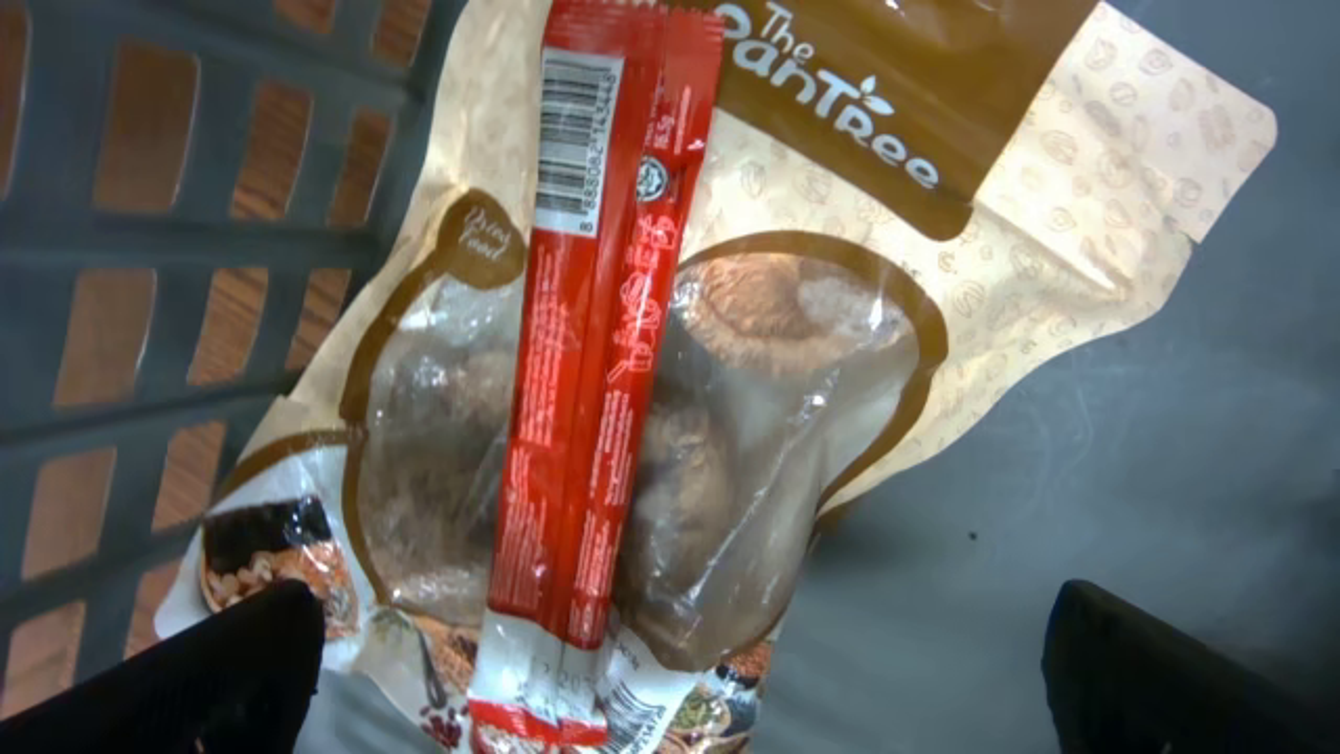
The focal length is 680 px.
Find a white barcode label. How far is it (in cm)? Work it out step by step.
Location: (578, 97)
Opposite edges: (559, 230), (583, 54)
Size in the image = √((583 − 559)² + (230 − 54)²) = 178 px
Real size ≈ 3.1 cm
Distance from the camera = focal length × real size ÷ size in the image = 680 × 3.1 ÷ 178 = 11.8 cm
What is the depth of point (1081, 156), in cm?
12.8
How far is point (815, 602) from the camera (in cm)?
17.0
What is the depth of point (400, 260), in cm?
15.9
